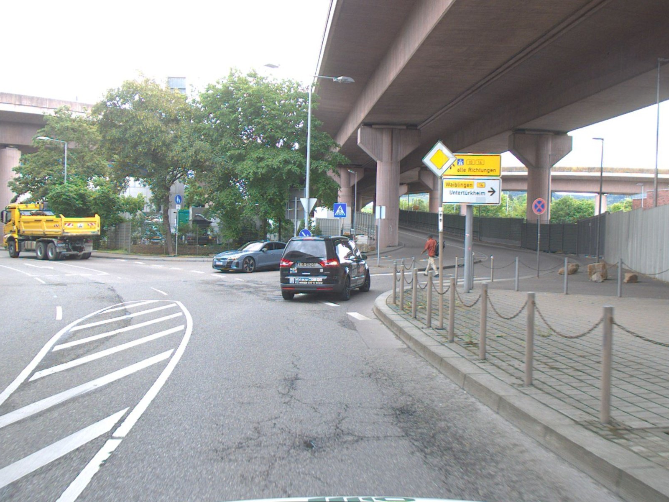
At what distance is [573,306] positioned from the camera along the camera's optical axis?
14.3 meters

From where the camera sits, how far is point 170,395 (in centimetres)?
709

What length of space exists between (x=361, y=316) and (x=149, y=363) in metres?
6.63

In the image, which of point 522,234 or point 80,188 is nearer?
point 80,188

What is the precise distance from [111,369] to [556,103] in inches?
1877

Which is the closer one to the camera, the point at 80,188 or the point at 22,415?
the point at 22,415

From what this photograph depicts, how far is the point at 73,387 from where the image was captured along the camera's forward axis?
24.7 ft

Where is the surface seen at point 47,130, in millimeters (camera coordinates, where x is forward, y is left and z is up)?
(56773, 24259, 9702)

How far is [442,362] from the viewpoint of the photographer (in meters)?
8.59

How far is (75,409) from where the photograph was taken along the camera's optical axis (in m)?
6.49

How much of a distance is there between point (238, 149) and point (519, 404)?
41.5m

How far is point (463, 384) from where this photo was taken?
24.8ft

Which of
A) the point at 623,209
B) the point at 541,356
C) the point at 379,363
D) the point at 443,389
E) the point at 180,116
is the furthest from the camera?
the point at 180,116

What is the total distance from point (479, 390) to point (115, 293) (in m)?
16.3

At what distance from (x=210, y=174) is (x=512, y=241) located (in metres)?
30.7

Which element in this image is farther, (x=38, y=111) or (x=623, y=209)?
(x=38, y=111)

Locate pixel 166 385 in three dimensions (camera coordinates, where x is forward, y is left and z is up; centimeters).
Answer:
(769, 191, -146)

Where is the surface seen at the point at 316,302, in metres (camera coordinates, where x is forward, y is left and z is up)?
(18.09, 0.49, -1.32)

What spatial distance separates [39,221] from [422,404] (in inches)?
1588

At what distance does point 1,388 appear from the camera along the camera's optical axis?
7560 millimetres

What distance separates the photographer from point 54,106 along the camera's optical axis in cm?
6286

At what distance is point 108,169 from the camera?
5610 cm

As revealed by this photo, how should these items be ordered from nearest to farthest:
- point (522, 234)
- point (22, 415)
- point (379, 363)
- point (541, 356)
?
point (22, 415) < point (541, 356) < point (379, 363) < point (522, 234)
